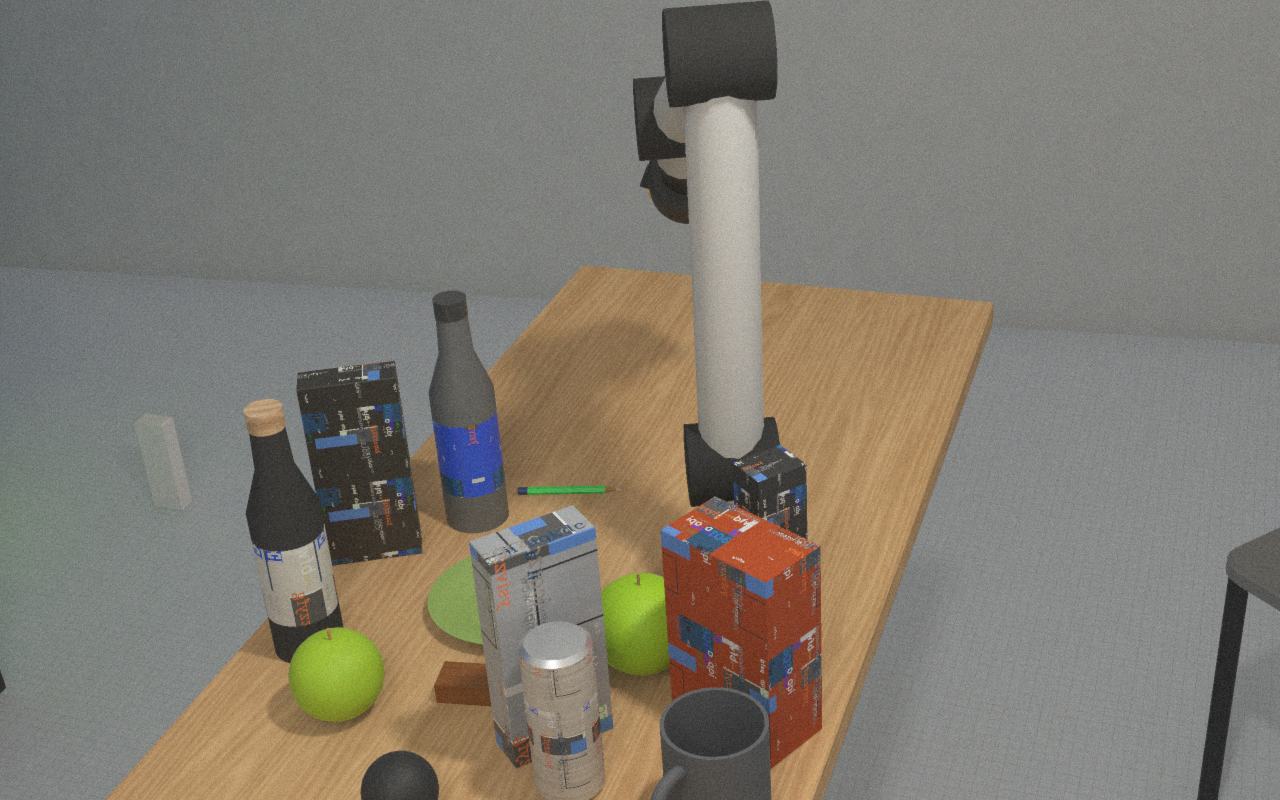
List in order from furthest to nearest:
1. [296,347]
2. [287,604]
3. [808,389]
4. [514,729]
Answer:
[296,347], [808,389], [287,604], [514,729]

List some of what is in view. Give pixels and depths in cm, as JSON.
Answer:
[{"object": "block", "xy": [463, 684], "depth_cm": 128.9}]

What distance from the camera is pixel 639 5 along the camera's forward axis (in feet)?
11.868

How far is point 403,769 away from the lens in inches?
45.29

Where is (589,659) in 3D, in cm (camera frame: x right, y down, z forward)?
(-3.6, 18.3, 113.6)

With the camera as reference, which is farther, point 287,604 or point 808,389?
point 808,389

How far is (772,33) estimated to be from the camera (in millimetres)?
1120

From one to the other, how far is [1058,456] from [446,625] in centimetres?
214.3

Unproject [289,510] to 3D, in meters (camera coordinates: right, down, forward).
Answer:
(-0.280, 0.088, 1.287)

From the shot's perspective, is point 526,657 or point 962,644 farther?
point 962,644

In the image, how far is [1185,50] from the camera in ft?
11.006

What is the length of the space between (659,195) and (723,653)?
47.0cm

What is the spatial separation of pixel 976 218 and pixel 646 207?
30.62 inches

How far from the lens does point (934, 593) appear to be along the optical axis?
9.439 feet

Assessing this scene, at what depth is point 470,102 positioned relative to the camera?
12.613 feet

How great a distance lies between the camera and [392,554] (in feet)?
4.865

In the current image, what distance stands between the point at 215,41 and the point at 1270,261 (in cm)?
252.6

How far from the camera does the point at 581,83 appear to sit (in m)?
3.746
